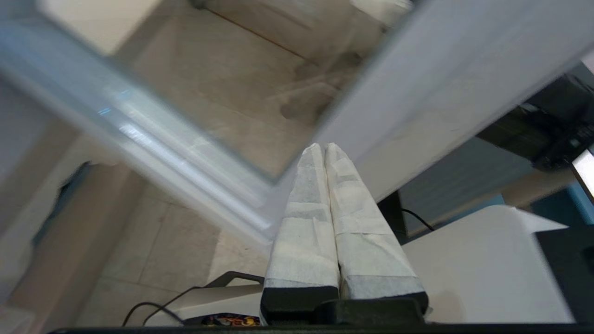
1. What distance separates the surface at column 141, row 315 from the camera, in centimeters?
About 100 cm.
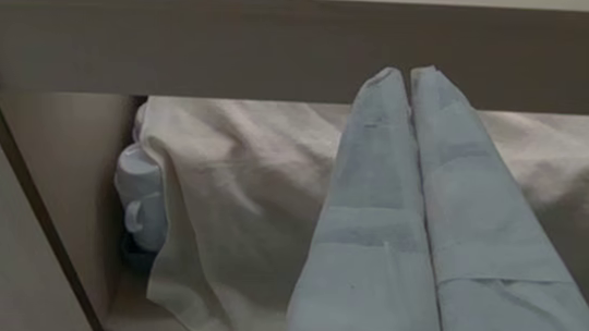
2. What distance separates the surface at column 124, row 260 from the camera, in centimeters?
About 91 cm.
